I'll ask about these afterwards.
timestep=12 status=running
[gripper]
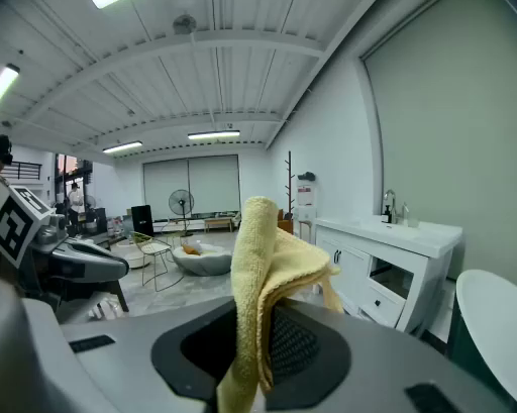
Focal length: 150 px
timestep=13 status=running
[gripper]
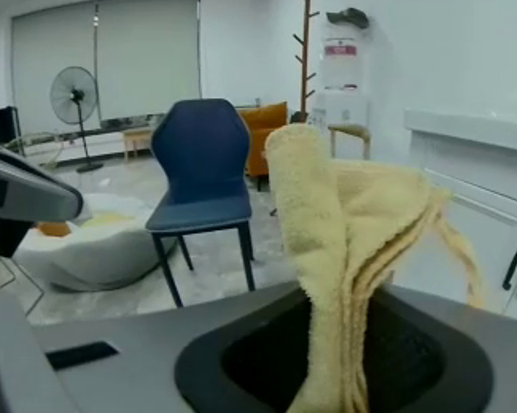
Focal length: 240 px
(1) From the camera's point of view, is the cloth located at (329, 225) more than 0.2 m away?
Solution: no
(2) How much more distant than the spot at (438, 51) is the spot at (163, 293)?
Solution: 0.52 m
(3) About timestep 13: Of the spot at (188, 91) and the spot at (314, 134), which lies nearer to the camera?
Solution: the spot at (314, 134)
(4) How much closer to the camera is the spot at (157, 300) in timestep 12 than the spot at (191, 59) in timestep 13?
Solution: 2.30 m
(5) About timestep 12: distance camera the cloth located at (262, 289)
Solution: 0.08 m
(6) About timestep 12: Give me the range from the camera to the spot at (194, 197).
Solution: 4.89 m
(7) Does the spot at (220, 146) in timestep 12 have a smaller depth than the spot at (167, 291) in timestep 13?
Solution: no
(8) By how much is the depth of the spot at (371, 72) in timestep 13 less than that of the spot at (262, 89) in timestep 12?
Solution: 1.24 m
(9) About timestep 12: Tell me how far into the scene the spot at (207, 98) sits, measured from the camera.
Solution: 2.55 m
